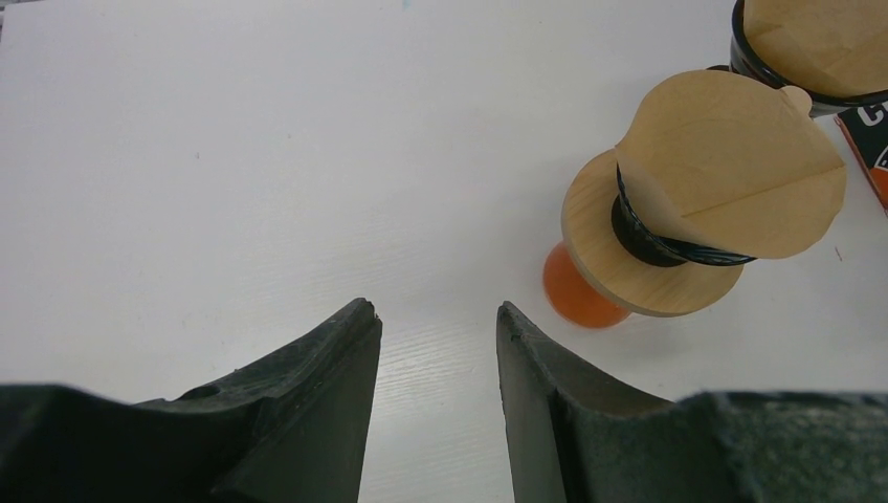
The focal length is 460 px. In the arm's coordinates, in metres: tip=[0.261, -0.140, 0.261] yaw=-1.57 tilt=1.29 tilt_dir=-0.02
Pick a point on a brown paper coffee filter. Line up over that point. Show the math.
Brown paper coffee filter: pixel (732, 167)
Going straight down, the gripper lands at: (429, 393)
Gap right in the image ≈ 0.142 m
Gap up in the image ≈ 0.082 m
Image right, in the arm's axes = (cos(yaw), sin(yaw)) = (cos(-1.57), sin(-1.57)) = (0.001, -1.000)
Image up, in the arm's axes = (-sin(yaw), cos(yaw)) = (1.000, 0.001)
Move = gap right × image right + gap up × image up = 0.142 × (0.001, -1.000) + 0.082 × (1.000, 0.001) = (0.082, -0.142) m
Target = tip + move = (0.261, -0.140) + (0.082, -0.142) = (0.343, -0.282) m
Length of the move = √(0.082² + (-0.142)²) = 0.164 m
Lined up already (within 0.02 m)? 0.164 ≥ 0.02, so no
